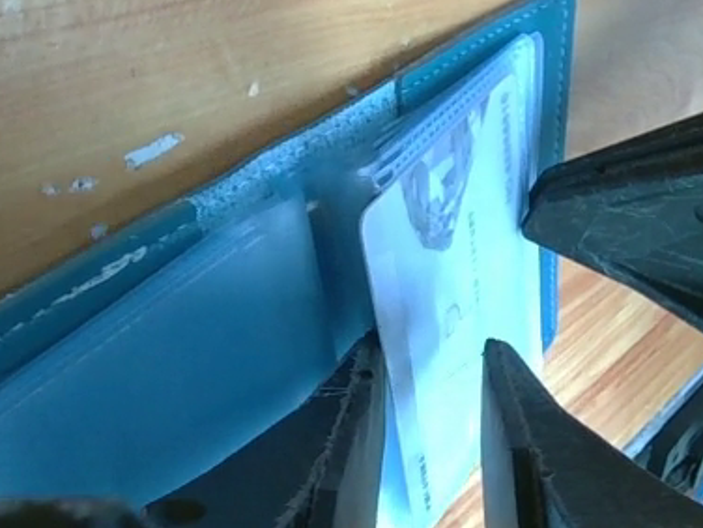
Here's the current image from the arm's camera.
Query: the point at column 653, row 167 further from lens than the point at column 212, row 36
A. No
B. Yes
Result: B
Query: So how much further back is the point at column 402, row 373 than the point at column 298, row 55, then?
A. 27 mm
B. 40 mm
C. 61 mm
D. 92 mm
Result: A
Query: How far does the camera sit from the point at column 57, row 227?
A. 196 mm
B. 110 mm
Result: B
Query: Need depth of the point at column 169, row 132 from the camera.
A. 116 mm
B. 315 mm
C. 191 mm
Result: A
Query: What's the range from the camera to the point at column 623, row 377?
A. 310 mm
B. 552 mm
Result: A
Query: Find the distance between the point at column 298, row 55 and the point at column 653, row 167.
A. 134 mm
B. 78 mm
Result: B
